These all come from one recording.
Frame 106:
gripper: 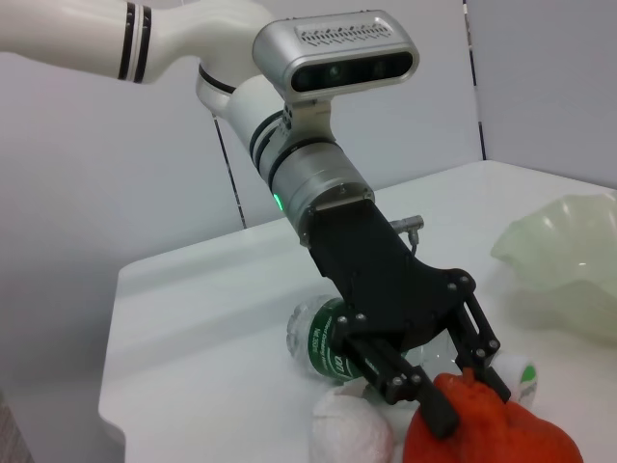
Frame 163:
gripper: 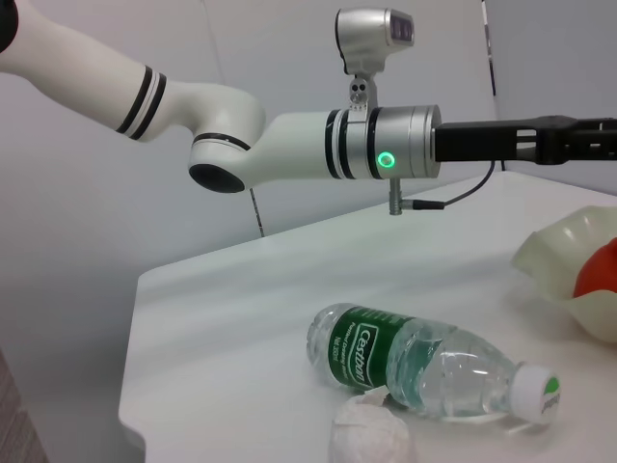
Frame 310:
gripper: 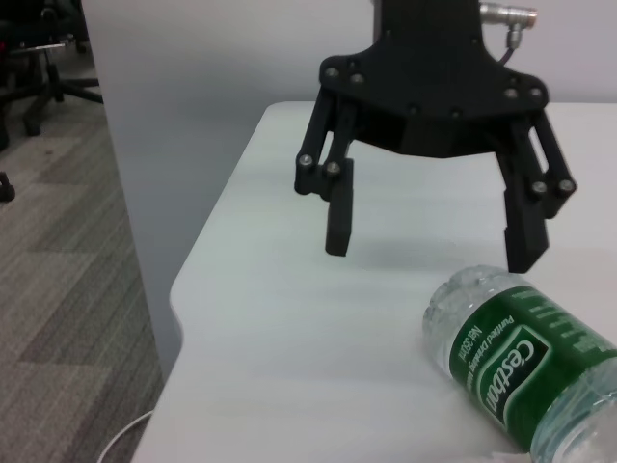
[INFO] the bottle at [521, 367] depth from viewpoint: 24.2 centimeters
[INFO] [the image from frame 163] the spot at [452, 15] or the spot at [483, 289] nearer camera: The spot at [483, 289]
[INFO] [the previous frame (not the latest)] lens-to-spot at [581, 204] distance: 71.9 centimeters
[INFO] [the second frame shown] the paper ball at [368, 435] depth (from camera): 32.4 centimeters
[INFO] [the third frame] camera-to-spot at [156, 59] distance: 69.6 centimeters
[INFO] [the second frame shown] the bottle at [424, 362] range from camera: 37.1 centimeters
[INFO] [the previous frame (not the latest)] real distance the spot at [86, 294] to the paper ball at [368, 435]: 62.3 centimeters
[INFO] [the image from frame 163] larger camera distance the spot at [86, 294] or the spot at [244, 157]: The spot at [86, 294]
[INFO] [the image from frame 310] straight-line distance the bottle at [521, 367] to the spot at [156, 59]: 59.0 centimeters
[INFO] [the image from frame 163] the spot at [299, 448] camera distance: 39.3 centimeters
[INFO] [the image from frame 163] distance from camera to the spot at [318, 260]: 73.2 centimeters
